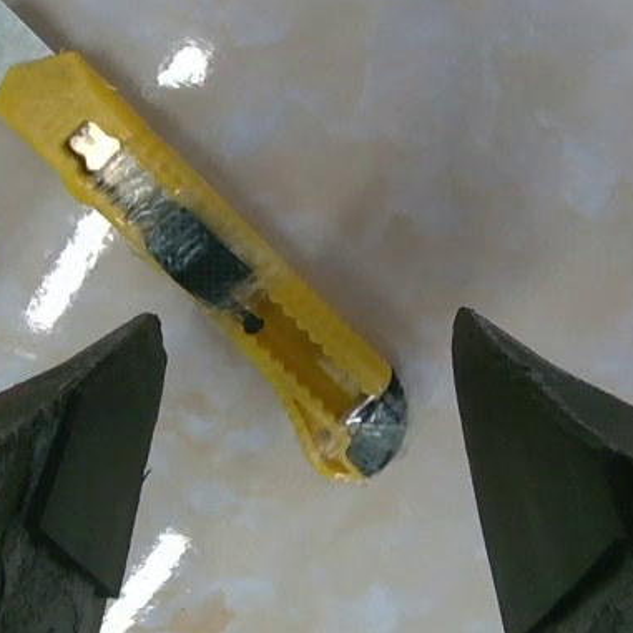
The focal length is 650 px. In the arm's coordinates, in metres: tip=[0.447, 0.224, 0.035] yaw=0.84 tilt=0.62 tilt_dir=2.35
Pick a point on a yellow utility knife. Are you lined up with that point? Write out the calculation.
Yellow utility knife: pixel (338, 389)
Going straight down, the gripper lands at: (308, 318)
Offset right in the image ≈ 0.007 m
Offset up in the image ≈ -0.019 m
Image right, in the arm's axes = (cos(yaw), sin(yaw)) = (cos(0.84), sin(0.84)) = (0.667, 0.745)
Image up, in the arm's axes = (-sin(yaw), cos(yaw)) = (-0.745, 0.667)
Move = offset right * image right + offset up * image up = 0.007 * (0.667, 0.745) + (-0.019) * (-0.745, 0.667) = (0.019, -0.007) m
New position = tip + move = (0.447, 0.224) + (0.019, -0.007) = (0.466, 0.217) m
Length of the move = sqrt(0.019^2 + (-0.007)^2) = 0.02025 m
Lined up (within 0.02 m)? 0.02025 >= 0.02, so no
